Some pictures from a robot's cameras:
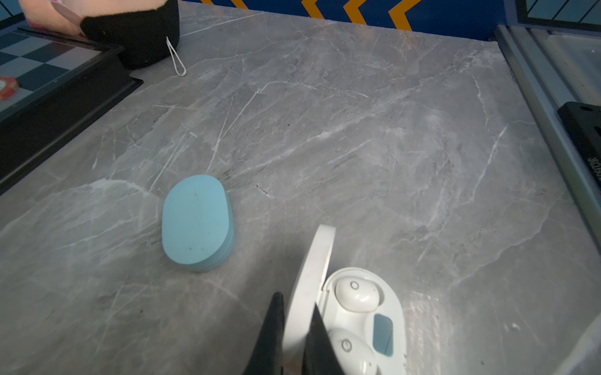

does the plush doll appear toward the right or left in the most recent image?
left

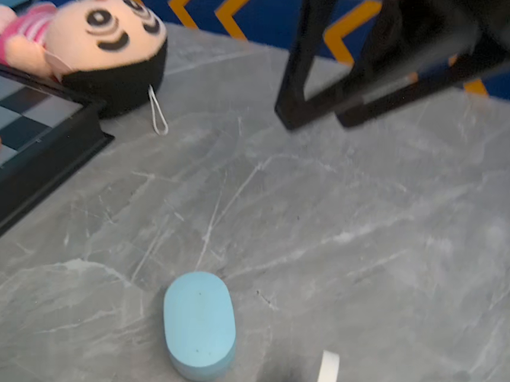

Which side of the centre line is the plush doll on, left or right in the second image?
left

